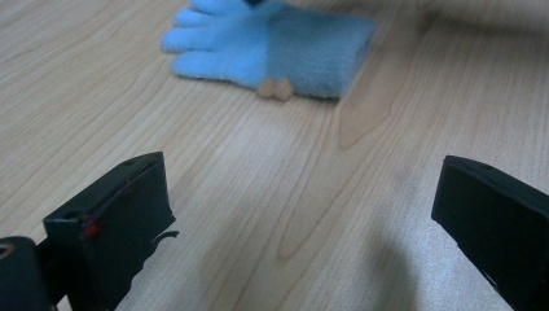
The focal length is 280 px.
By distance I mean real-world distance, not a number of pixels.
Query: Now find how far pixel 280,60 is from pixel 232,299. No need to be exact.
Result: Just about 12 centimetres.
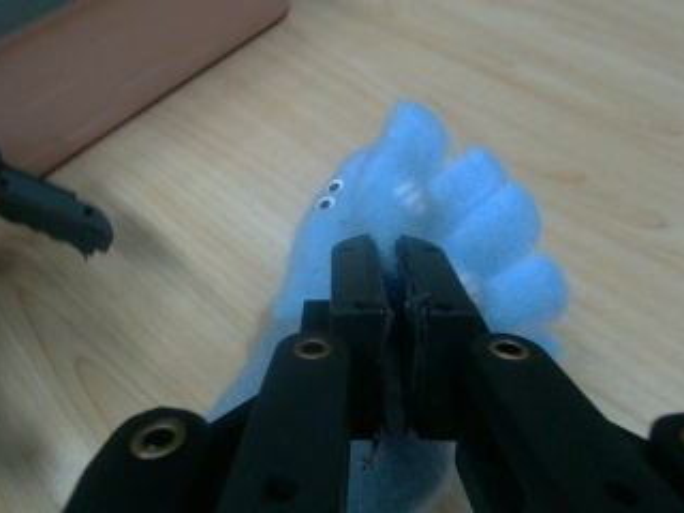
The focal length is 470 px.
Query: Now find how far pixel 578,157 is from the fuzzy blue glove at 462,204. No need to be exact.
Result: Just about 15 centimetres.
